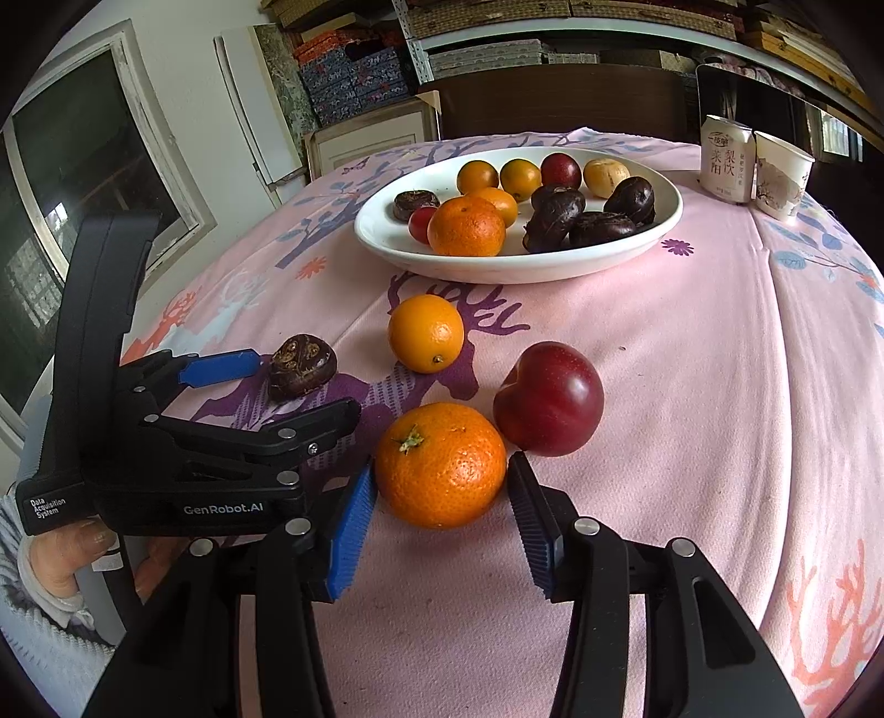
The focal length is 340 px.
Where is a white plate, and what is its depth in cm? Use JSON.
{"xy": [498, 270], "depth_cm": 15.8}
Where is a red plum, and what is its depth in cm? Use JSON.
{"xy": [546, 397], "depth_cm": 10.6}
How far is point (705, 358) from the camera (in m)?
0.131
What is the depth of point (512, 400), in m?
0.115
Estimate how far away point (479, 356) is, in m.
0.168
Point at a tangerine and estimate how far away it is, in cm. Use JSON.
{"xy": [442, 463], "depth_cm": 9.7}
